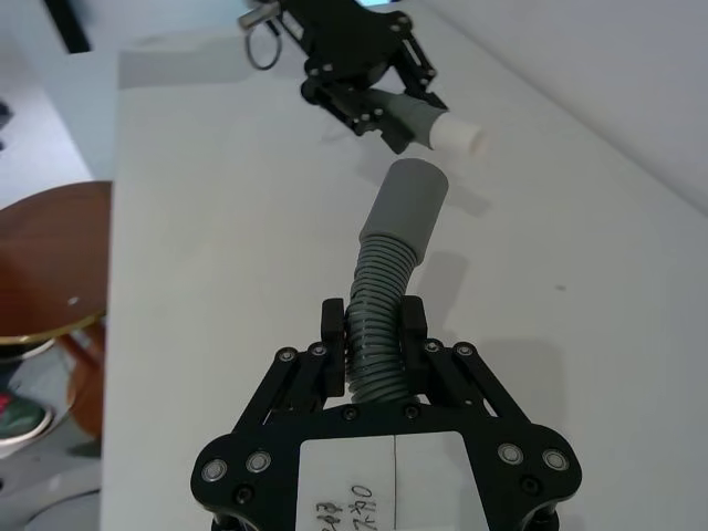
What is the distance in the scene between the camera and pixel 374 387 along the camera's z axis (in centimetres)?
15.2

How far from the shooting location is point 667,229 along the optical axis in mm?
329

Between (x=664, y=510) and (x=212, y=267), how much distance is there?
13.02 inches

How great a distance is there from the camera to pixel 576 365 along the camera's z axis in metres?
0.270

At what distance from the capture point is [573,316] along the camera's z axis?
29.2 cm

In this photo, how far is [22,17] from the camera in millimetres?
694

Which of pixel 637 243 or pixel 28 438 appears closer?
pixel 637 243

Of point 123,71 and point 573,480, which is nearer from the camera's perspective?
point 573,480

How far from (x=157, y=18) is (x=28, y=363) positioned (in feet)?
2.371

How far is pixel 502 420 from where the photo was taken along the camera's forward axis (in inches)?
4.45

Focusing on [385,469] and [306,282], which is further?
[306,282]

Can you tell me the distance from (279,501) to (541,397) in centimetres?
21.1

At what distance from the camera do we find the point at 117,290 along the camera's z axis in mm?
349

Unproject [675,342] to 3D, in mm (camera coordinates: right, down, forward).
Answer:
(202, 49, 272)

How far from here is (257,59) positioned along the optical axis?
59.1 centimetres

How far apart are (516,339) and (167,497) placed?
231 millimetres

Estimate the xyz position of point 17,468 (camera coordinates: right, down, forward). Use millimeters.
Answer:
(-503, 302, 640)
